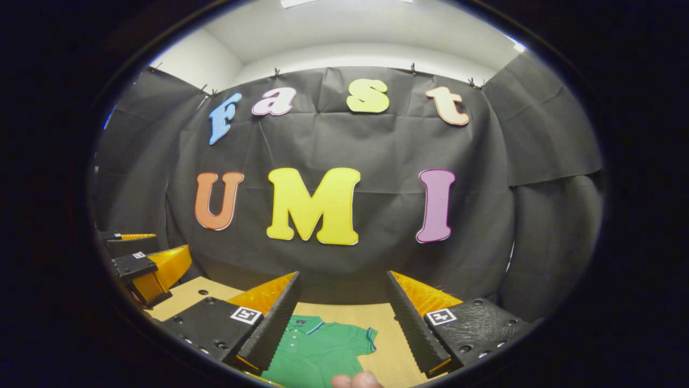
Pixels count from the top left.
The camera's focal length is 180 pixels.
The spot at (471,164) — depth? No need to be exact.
Roughly 23 in.
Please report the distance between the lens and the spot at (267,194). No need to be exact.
Estimated at 24 in.
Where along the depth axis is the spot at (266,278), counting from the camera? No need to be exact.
Approximately 22 in.
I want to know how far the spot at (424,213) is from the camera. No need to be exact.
Roughly 23 in from the viewpoint.
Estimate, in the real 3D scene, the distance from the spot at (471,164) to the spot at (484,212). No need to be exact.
Straight line: 10 in.
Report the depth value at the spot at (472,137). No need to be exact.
That's 23 in.
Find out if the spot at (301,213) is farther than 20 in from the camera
Yes
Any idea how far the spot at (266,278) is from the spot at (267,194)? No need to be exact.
Around 15 in.
